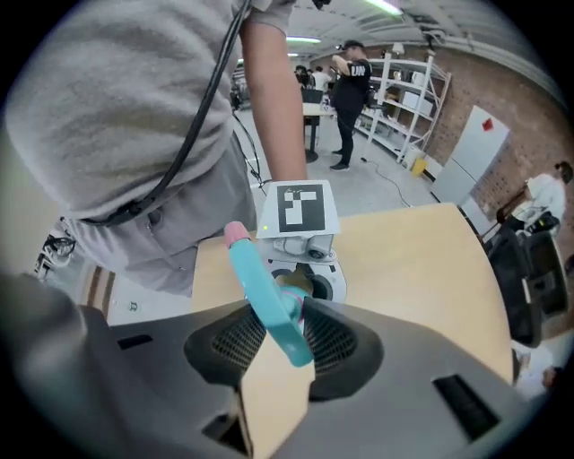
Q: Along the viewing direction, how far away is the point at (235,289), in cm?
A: 25.1 cm
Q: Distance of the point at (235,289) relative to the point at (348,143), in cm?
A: 193.0 cm
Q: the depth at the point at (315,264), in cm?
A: 16.3 cm
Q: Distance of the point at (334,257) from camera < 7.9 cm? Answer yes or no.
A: no
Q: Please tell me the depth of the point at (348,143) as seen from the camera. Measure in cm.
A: 145.4 cm
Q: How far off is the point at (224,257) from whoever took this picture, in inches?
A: 11.3 in
